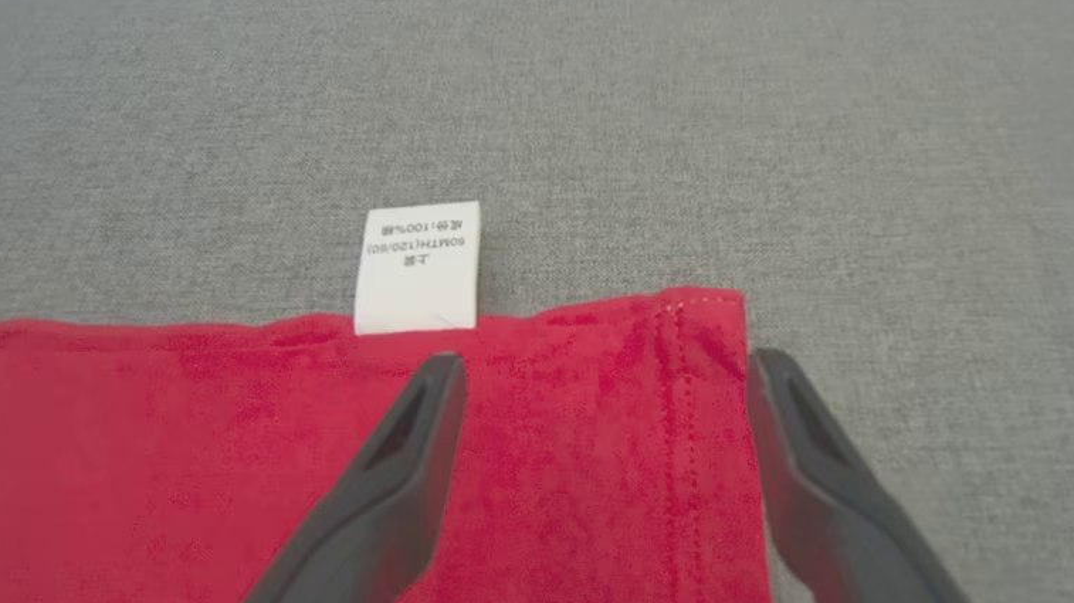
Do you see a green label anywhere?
no

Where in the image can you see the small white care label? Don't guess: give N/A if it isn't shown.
(417, 266)

